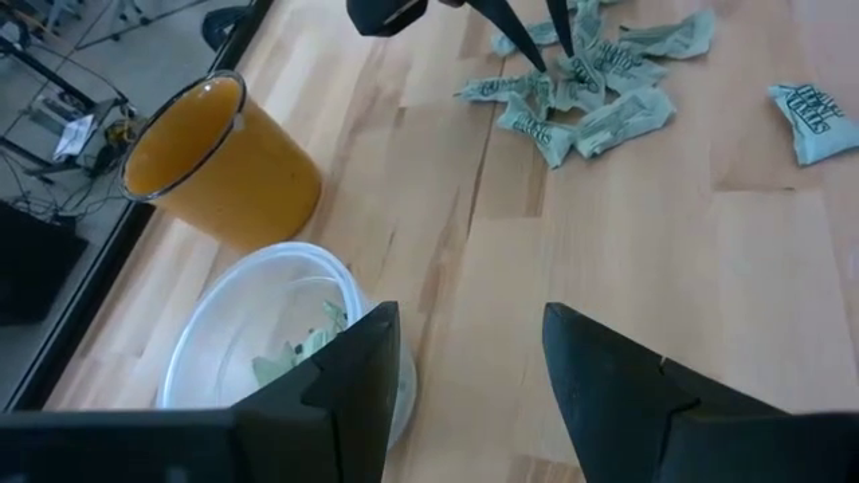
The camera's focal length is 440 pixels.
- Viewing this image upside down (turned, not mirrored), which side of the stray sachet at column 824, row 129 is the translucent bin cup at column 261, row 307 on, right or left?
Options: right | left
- right
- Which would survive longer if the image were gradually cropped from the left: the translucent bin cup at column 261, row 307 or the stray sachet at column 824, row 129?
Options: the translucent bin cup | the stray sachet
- the stray sachet
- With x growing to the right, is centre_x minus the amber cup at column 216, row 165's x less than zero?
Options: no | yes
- no
